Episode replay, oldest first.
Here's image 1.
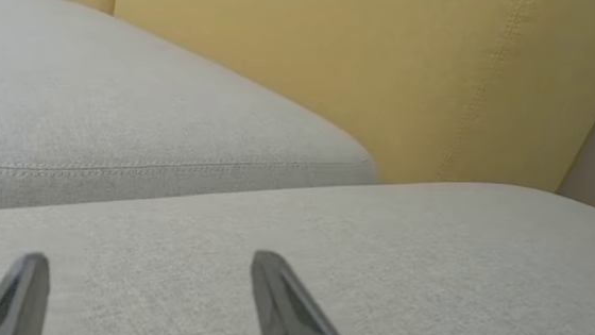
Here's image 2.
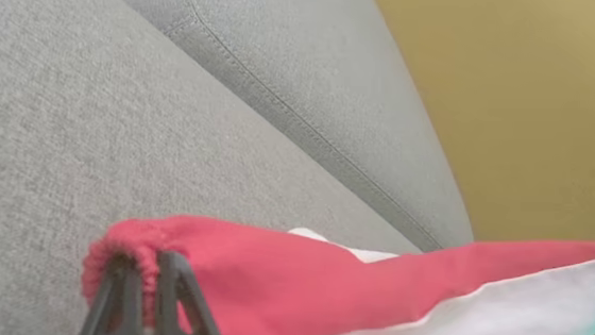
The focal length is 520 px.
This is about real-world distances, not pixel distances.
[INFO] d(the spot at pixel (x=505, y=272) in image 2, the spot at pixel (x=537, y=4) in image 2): 92.0 cm
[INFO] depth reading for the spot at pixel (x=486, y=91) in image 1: 71.5 cm
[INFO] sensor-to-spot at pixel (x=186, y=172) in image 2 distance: 19.3 cm
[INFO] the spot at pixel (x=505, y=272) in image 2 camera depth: 26.9 cm
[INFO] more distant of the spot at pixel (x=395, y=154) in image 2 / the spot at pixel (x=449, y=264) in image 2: The spot at pixel (x=395, y=154) in image 2
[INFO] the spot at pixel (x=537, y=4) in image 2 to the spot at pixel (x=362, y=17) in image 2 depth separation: 22.3 cm
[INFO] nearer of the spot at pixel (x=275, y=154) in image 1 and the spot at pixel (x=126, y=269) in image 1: The spot at pixel (x=126, y=269) in image 1
